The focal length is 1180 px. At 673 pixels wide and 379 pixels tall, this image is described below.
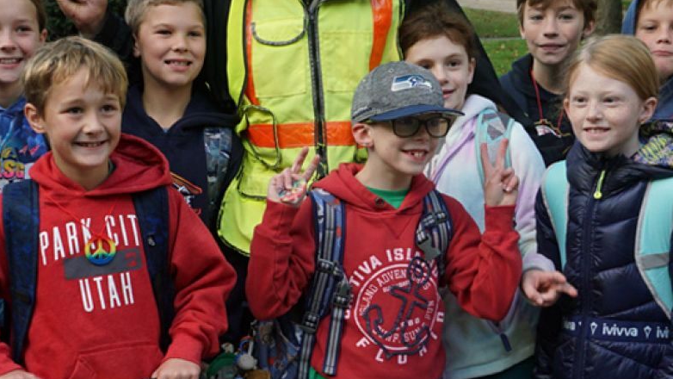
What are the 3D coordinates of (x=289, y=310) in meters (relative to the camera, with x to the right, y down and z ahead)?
(-0.13, 0.35, 3.41)

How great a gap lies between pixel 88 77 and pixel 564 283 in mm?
1437

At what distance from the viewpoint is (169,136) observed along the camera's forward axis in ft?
12.3

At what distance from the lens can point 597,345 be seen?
3.33 metres

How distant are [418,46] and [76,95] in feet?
3.69

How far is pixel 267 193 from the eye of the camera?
11.8 ft

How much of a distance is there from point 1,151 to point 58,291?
69cm

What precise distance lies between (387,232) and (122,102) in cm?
82

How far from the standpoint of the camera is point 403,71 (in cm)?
330

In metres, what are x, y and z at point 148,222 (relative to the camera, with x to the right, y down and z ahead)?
(-0.51, 0.09, 3.24)

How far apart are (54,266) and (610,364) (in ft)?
5.07

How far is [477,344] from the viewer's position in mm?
3573

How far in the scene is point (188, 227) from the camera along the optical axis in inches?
130

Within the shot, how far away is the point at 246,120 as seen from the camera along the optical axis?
3817 mm

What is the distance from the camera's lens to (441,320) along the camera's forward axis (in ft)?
11.3

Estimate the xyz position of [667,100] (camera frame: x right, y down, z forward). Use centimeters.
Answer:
(109, -29, 389)

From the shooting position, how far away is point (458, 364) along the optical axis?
11.7 feet

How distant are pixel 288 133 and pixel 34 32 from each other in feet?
2.81
